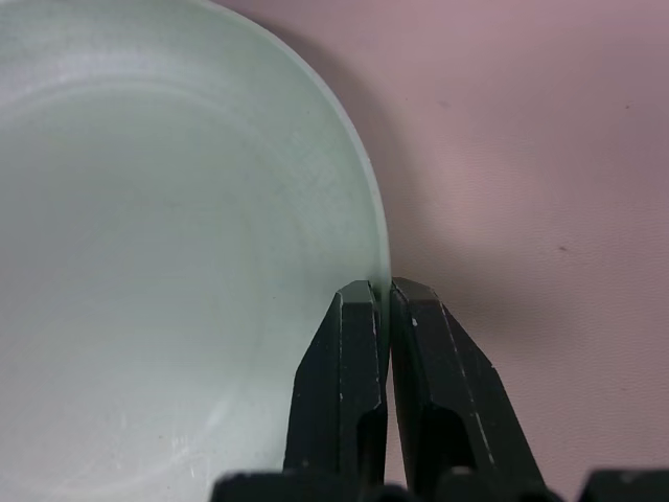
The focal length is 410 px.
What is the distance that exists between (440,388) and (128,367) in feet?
0.305

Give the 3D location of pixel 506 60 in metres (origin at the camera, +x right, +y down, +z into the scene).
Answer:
(0.056, -0.060, 0.129)

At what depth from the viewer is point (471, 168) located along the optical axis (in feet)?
0.400

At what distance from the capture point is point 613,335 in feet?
0.364

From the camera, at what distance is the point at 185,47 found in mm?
126

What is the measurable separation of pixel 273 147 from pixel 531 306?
8.7 cm

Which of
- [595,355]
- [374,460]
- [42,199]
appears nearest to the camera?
[374,460]

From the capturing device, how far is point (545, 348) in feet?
0.368

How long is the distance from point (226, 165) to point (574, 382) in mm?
116

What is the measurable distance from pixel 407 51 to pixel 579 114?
2.21 inches

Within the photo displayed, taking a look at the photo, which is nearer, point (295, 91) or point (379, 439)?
point (379, 439)

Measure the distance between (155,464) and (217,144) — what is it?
9.5 cm

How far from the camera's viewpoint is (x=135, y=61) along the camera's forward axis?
0.435ft

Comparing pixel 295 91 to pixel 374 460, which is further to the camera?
pixel 295 91

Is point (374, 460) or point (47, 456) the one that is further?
point (47, 456)

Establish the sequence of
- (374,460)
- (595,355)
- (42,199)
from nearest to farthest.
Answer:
(374,460)
(595,355)
(42,199)

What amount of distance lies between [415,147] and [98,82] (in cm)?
10.7

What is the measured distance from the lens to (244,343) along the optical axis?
4.60 inches

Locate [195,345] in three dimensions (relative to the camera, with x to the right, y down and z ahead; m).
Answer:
(-0.038, 0.027, 0.118)

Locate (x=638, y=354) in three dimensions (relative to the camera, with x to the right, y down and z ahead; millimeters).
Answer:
(83, 28, 110)

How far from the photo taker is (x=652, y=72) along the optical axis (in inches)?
4.91

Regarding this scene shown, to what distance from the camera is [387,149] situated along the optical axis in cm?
12.7

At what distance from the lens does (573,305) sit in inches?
4.46
